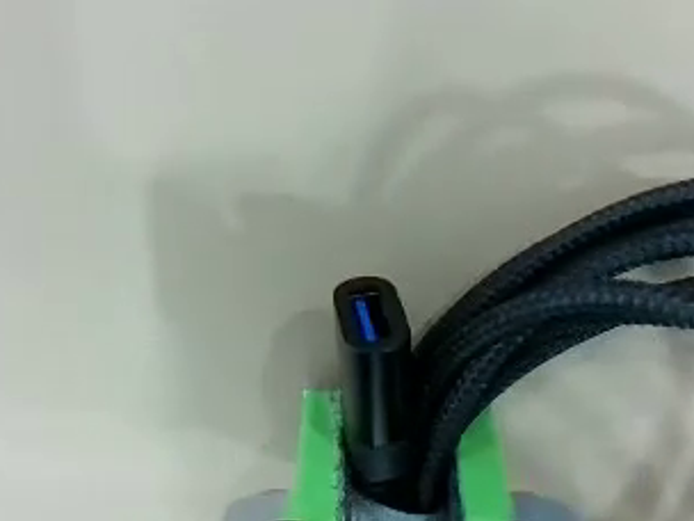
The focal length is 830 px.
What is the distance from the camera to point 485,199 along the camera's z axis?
142 mm

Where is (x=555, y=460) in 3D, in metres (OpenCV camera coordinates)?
(0.042, 0.041, 0.161)

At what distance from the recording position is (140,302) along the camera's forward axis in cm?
15.2

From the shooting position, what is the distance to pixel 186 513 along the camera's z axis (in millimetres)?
169

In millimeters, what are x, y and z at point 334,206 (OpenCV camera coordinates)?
(-2, -9, 144)

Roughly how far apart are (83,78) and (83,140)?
0.011 m

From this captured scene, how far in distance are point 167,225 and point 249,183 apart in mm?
17

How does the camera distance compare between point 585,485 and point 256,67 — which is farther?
point 585,485

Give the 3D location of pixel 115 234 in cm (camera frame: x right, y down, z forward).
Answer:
(-4.2, -0.5, 14.7)

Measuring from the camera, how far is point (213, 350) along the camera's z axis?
15.5 cm

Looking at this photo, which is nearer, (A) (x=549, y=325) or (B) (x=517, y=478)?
(A) (x=549, y=325)

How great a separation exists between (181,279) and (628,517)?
0.106m

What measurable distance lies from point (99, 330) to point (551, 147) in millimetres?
91

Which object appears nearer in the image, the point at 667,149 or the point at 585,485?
the point at 667,149

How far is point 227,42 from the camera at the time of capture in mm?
134

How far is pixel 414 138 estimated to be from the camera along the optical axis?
13.9 cm

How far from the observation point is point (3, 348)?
157 millimetres

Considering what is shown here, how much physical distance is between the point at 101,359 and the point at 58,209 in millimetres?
31

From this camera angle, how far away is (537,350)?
5.17 inches

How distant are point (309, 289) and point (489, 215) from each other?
35 mm

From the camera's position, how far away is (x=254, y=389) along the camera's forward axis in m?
0.157
